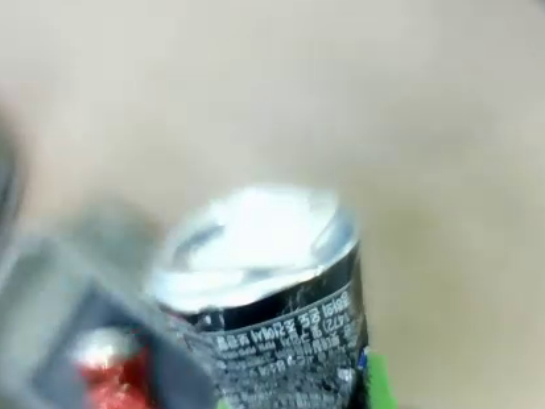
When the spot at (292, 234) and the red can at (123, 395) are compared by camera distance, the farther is the red can at (123, 395).
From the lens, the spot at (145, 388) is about 32.9 centimeters away.
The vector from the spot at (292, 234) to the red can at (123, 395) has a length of 26.8 centimeters.
